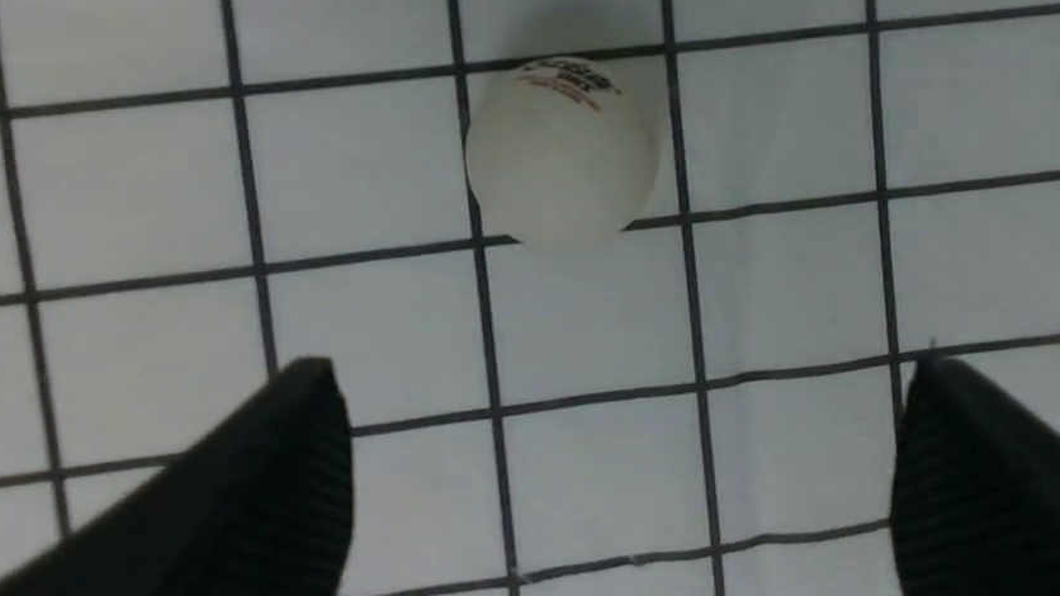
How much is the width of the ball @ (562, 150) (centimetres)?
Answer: The span of the ball @ (562, 150) from edge to edge is 3.9 centimetres.
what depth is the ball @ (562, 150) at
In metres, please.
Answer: Seen from the camera, the ball @ (562, 150) lies at a depth of 0.222 metres.
